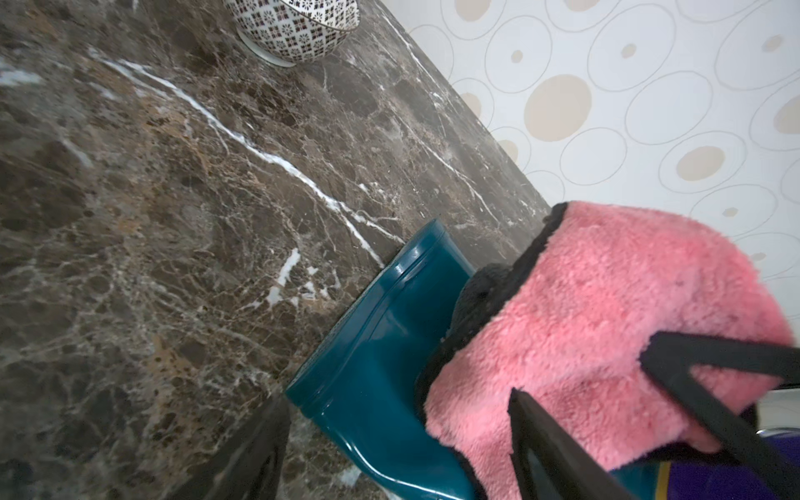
forward distance from fingertips along the gripper's axis to the patterned bowl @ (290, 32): 18.1cm
required lateral move for the pink cloth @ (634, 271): right
the pink cloth axial distance ahead of gripper: 3.2cm
the pink cloth up/down offset (gripper frame): 3.1cm up
tool-frame up/down offset to the patterned bowl: 12.7cm up
